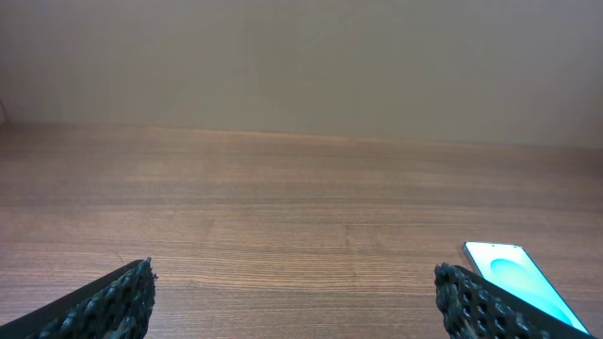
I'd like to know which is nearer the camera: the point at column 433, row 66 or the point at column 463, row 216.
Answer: the point at column 463, row 216
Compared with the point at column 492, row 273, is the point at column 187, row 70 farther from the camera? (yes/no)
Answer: yes
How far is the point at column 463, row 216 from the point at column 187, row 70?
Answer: 53.2 cm
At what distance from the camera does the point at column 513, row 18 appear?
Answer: 53.9 cm
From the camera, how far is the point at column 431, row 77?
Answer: 59.1 cm
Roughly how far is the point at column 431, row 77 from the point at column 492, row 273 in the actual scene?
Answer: 39.8 cm
